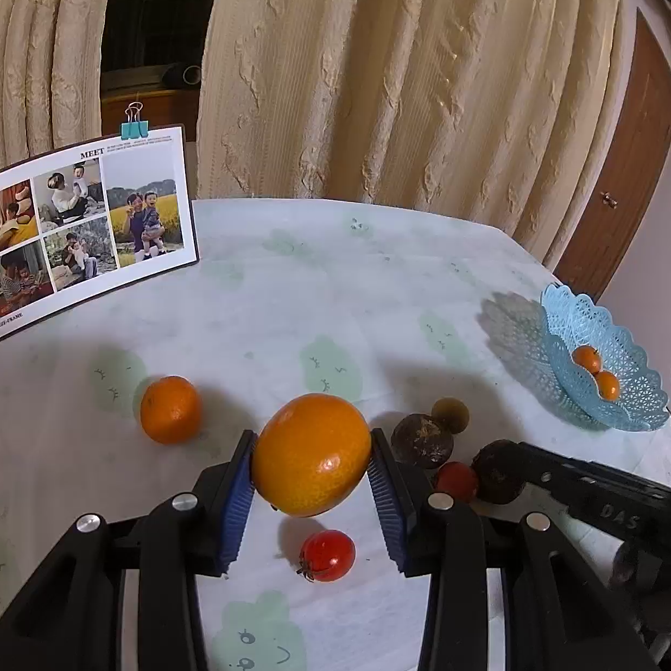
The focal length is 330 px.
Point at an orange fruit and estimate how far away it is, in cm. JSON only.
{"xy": [311, 456], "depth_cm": 9.3}
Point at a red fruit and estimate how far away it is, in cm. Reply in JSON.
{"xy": [326, 551], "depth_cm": 13.5}
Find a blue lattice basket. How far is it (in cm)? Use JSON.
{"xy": [574, 321], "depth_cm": 33.2}
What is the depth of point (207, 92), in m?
0.386
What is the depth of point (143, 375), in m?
0.212
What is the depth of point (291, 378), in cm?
23.4
